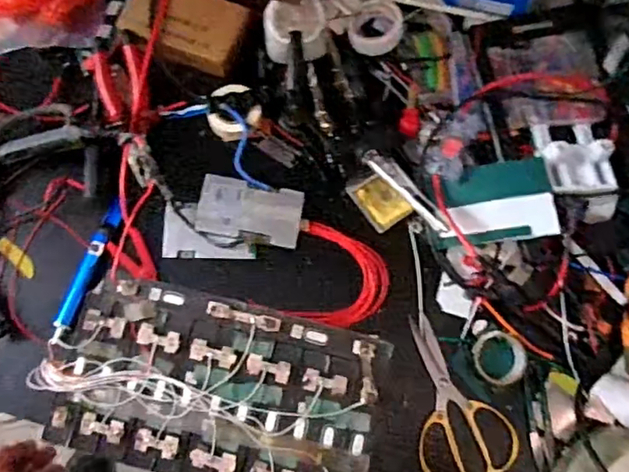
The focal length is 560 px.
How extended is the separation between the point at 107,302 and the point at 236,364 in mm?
147

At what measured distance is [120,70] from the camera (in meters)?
0.715

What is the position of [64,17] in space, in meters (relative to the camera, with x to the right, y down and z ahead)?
(-0.329, -0.286, 0.713)

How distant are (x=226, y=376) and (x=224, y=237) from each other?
180 mm

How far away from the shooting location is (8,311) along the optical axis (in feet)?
2.090

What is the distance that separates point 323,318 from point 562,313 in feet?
0.856

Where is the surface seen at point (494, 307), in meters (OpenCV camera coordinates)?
(0.201, 0.082, 0.663)

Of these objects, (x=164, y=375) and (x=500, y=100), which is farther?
(x=500, y=100)

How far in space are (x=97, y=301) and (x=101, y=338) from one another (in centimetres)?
3.9

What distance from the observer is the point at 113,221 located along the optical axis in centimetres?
66.2

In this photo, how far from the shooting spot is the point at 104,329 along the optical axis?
0.542 m

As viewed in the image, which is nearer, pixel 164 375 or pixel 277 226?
pixel 164 375

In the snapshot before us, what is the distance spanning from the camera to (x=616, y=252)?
2.248 ft

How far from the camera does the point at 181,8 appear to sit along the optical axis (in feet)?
2.317

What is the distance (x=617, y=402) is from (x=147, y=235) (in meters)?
0.540

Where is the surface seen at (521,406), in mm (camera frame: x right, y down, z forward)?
(223, 187, 639)

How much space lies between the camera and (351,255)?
0.668 metres

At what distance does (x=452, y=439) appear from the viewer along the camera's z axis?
62.9cm

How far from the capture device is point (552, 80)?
0.728m

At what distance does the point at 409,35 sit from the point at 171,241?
40.0 centimetres

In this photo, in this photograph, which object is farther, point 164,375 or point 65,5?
point 65,5
